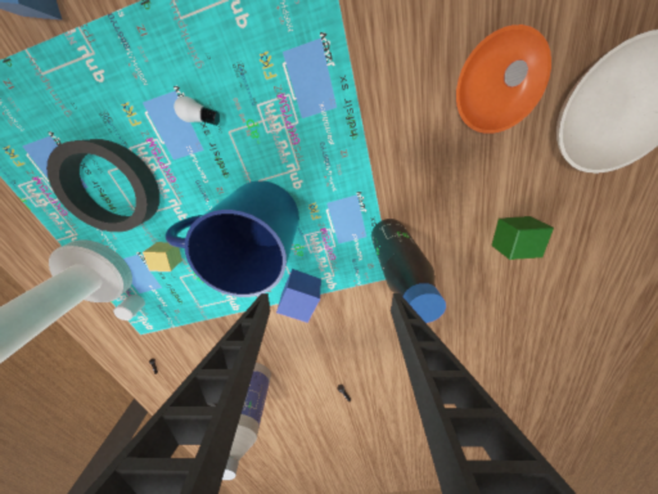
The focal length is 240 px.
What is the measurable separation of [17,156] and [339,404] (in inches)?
23.43

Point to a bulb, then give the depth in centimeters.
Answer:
[195,111], 23.3 centimeters

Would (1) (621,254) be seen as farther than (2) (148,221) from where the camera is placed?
Yes

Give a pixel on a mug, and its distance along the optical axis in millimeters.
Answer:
(240,241), 302 millimeters

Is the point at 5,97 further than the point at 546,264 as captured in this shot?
No

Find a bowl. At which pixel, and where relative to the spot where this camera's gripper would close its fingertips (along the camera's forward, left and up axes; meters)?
[489,85], offset (0.063, -0.154, 0.196)

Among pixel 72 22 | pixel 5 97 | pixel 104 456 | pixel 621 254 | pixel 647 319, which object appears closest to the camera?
pixel 72 22

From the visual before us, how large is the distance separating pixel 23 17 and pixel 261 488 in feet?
3.207

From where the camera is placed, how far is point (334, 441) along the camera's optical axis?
0.554 m

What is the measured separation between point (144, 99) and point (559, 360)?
708mm

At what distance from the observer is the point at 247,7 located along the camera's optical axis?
21.3cm

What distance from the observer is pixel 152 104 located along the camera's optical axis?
0.811ft

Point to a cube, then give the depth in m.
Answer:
[162, 256], 0.298 m

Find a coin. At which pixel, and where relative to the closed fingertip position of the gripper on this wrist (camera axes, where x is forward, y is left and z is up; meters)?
[515, 73], offset (0.056, -0.175, 0.202)

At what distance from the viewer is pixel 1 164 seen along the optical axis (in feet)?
0.898

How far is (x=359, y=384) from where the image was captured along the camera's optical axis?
1.499 feet

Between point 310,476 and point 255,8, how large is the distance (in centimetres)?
90.9

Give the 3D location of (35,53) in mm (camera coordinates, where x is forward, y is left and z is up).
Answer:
(228, 275, 181)

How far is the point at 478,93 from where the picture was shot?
24.0 cm

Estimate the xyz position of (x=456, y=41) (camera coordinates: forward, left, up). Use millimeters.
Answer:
(225, -118, 189)

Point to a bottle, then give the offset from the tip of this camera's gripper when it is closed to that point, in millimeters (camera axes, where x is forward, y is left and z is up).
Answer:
(408, 269), offset (37, -67, 20)

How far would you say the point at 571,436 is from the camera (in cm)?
54.3

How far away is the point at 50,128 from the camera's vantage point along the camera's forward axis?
25.7 centimetres
